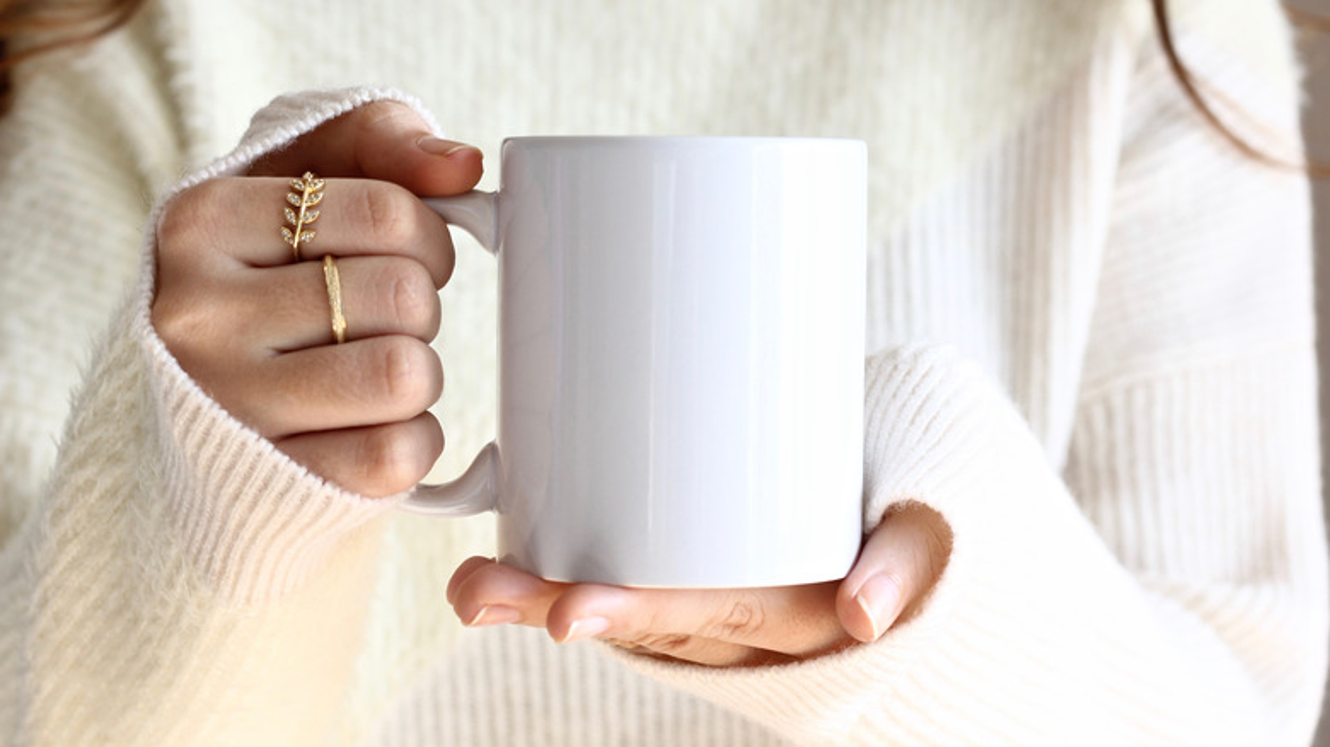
Looking through the camera, the mug rim at (676, 138) is about 416 mm away.
The spot at pixel (749, 186) has a depth from the camera of 420 mm.
Relative to the camera, the leaf-shaped ring at (302, 212) sits at a depth of 438 mm.
The picture puts the white ceramic mug at (672, 359) at a depth of 424 mm.
